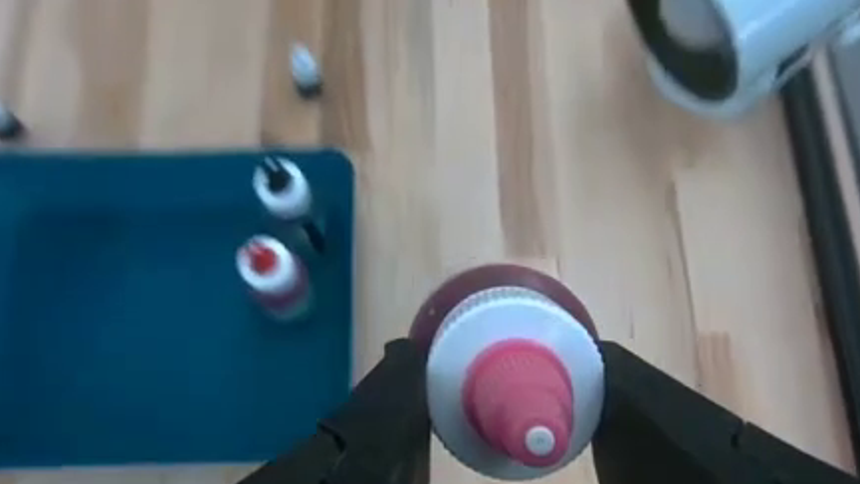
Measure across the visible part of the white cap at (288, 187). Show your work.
True size ~ 2.7 cm
Edge pixels: (261, 201), (306, 179)
Size in pixels = sqrt((306 - 261)**2 + (201 - 179)**2) = 50 px
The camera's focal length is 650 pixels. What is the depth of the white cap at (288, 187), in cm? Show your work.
Depth = focal length * true size / size in pixels = 650 * 2.7 / 50 = 35.1 cm
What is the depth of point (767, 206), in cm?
47.6
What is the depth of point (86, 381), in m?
0.417
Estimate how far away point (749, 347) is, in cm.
44.5
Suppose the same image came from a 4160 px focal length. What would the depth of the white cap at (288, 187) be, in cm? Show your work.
Depth = focal length * true size / size in pixels = 4160 * 2.7 / 50 = 224.6 cm
